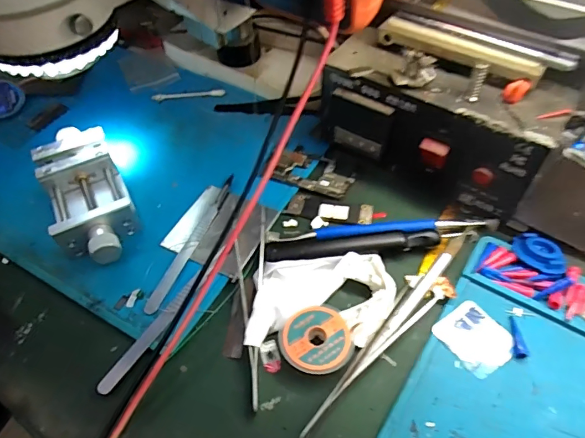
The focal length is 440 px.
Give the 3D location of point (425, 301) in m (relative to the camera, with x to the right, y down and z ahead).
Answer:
(0.088, 0.055, 0.289)

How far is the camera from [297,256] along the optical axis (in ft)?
0.991

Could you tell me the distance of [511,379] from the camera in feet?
0.846

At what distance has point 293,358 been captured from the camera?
10.35 inches

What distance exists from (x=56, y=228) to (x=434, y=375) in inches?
10.49

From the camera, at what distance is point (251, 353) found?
269mm

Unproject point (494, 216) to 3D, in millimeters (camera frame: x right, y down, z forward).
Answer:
(147, -2, 319)

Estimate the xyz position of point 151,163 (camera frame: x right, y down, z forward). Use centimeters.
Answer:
(-12.1, -4.8, 37.4)

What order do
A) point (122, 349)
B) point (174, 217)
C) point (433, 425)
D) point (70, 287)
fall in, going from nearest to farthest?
1. point (433, 425)
2. point (122, 349)
3. point (70, 287)
4. point (174, 217)

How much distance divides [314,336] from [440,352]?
0.257ft

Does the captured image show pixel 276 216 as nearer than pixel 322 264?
No

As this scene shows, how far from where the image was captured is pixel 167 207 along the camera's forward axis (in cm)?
34.9

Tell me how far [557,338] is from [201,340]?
224 millimetres

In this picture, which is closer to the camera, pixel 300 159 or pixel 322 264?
pixel 322 264

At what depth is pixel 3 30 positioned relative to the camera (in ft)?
0.797

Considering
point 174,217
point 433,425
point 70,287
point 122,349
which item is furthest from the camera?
point 174,217

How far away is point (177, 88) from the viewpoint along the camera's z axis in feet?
1.426

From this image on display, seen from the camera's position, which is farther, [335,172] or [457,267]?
[335,172]

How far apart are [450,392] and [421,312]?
0.051 m

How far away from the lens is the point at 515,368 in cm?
26.1

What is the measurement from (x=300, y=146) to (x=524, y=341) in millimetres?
226

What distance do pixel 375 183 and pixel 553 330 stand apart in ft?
0.541

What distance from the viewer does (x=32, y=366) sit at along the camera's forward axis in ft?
0.924
